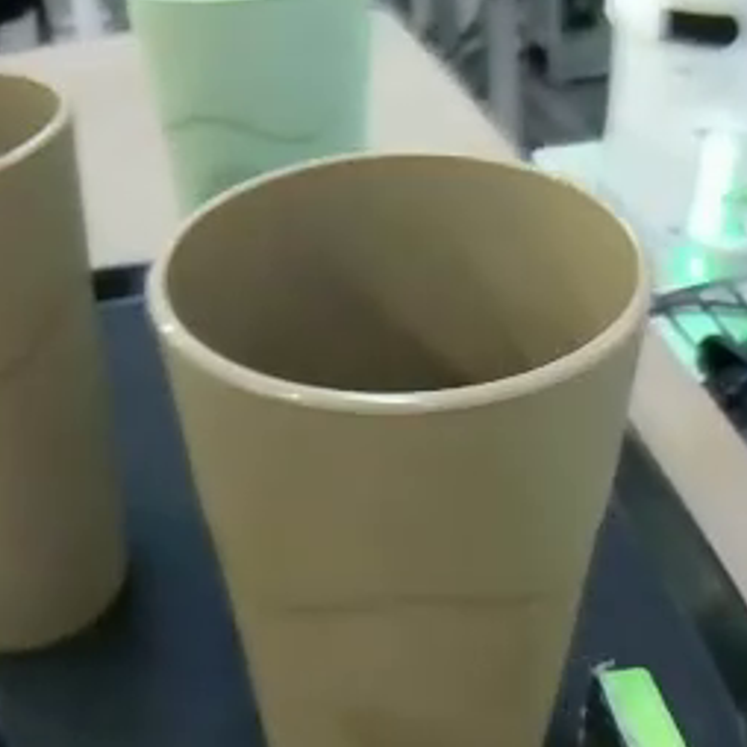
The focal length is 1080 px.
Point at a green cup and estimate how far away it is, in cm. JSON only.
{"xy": [248, 19], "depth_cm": 32.7}
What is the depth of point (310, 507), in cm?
16.7
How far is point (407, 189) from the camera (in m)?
0.22
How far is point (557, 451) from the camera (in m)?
0.16
